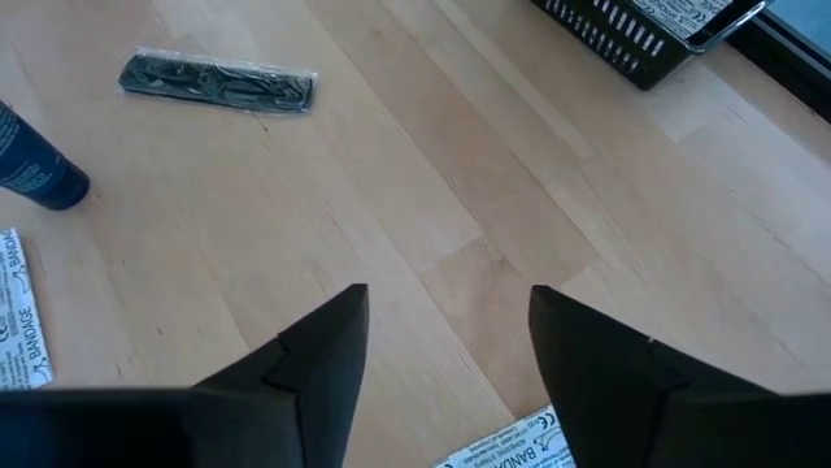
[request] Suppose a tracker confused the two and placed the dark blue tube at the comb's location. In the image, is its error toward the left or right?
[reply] Right.
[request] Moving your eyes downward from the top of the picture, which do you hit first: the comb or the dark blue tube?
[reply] The comb.
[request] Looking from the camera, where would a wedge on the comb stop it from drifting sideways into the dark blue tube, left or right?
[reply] Left.
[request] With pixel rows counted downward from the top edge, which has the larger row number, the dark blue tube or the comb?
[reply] The dark blue tube.
